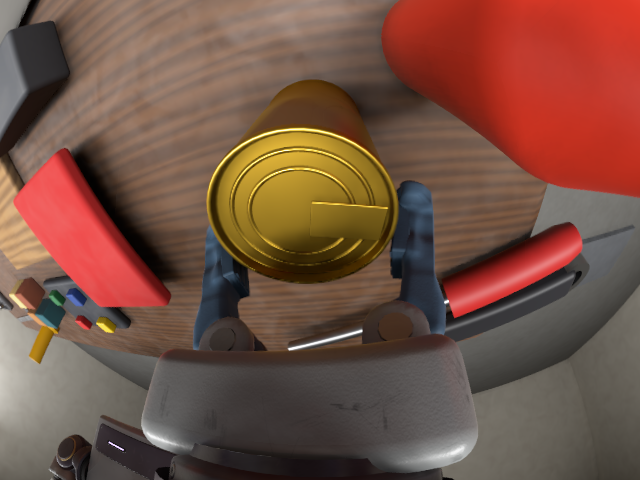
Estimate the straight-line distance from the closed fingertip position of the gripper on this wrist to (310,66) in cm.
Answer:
8.9

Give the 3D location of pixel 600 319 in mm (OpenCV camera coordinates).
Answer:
(5169, 1465, 2635)

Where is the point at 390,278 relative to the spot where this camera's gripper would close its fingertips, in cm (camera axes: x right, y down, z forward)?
(7.3, 5.1, 13.2)

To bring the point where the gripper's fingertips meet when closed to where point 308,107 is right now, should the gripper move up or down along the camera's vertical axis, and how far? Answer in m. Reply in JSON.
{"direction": "up", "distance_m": 0.032}

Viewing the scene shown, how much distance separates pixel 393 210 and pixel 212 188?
55 mm

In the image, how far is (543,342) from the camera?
2778mm

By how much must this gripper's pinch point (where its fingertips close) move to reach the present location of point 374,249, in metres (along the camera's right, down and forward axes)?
(0.021, 0.015, -0.031)

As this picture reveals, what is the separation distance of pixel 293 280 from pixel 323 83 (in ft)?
0.355

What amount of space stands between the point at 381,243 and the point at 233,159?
2.18 inches

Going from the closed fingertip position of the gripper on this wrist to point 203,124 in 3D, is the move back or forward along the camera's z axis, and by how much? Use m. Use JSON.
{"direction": "forward", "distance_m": 0.029}

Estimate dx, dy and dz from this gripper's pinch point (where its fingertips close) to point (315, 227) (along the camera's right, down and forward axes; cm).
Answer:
(0.1, 0.8, -3.8)

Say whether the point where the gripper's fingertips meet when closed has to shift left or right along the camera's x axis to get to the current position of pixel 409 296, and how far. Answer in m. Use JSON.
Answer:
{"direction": "right", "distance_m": 0.028}

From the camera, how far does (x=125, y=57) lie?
111 millimetres

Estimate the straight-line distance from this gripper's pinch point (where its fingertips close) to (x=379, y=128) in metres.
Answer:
0.079

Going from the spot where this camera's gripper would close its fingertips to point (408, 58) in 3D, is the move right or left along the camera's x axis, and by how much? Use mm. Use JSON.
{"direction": "right", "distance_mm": 37}

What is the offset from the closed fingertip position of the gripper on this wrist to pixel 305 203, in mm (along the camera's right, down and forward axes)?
(-3, 1, -42)

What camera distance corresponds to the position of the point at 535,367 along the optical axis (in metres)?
3.821

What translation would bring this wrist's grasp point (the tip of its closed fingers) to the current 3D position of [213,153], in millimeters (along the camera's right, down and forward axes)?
(-73, -49, 44)

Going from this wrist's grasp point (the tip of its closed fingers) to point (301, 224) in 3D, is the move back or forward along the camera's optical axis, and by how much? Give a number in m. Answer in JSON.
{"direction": "back", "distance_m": 0.036}

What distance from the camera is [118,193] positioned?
0.186 m
